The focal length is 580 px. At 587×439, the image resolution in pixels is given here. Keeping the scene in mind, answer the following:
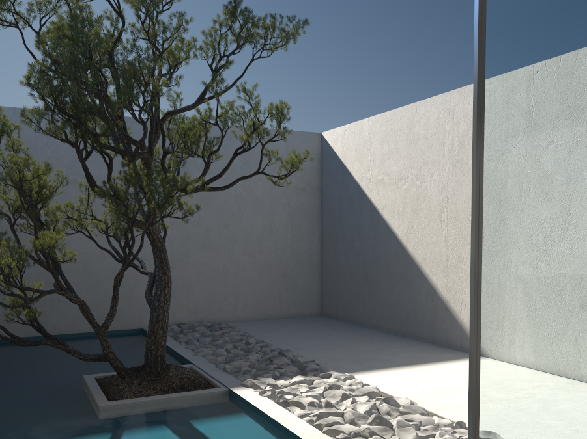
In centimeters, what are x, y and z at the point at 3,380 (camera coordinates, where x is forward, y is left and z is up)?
(497, 257, -143)

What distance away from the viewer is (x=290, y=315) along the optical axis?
8.48 meters

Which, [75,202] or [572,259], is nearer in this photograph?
[572,259]

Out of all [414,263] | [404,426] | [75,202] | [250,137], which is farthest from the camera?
[75,202]

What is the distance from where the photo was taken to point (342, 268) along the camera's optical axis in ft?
26.8

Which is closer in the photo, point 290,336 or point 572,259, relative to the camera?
point 572,259

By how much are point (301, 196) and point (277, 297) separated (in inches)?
60.9

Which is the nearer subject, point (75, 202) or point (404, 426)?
point (404, 426)

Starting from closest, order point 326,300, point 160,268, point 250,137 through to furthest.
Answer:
point 250,137 → point 160,268 → point 326,300

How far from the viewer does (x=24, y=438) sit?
3.52m

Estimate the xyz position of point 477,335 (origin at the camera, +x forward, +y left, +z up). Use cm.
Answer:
(234, -76, -48)

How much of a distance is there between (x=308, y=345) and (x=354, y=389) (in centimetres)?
183

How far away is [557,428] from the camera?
2561 mm

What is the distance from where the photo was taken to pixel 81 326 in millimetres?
7168

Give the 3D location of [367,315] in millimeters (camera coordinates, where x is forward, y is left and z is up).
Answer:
(7588, -987, -1280)

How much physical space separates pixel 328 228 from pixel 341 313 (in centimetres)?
128

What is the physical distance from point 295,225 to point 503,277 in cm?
619

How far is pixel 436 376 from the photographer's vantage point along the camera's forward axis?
490 cm

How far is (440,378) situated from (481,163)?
3.00m

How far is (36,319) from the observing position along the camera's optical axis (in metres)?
4.47

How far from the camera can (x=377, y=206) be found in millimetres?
7437

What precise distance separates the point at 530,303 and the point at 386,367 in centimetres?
293

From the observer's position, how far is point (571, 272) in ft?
8.56
